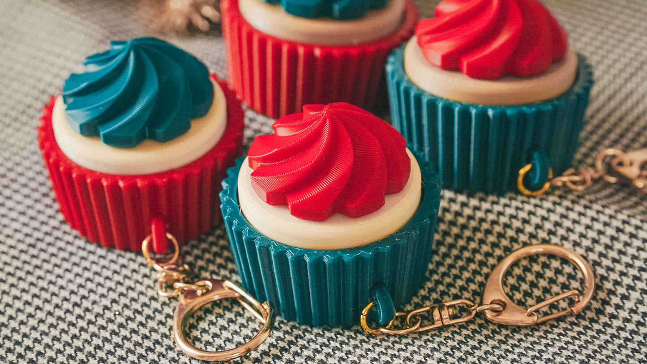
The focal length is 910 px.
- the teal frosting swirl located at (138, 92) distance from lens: 250 millimetres
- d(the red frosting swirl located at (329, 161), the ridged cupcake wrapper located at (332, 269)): 27 millimetres
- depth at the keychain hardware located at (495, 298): 244 millimetres
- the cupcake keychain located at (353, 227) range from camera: 222 millimetres
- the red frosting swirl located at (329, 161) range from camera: 227 millimetres
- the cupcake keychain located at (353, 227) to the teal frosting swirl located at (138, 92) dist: 74 millimetres
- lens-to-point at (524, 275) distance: 255 millimetres
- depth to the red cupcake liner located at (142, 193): 247 millimetres
